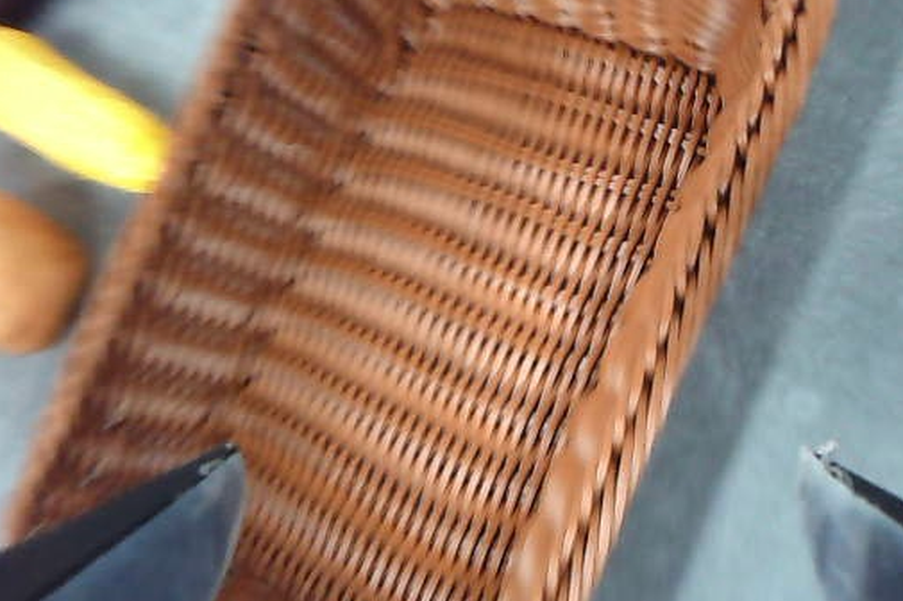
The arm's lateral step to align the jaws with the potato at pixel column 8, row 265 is 21 centimeters left.
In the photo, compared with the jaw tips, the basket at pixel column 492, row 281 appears higher.
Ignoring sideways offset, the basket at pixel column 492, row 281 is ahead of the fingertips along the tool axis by 15 centimeters.
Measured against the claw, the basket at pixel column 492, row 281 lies left.
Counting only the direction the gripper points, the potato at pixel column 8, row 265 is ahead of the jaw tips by 18 centimeters.
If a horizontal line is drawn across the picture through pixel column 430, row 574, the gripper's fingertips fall above it.
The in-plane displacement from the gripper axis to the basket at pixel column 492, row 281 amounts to 2 centimeters left and 2 centimeters down.
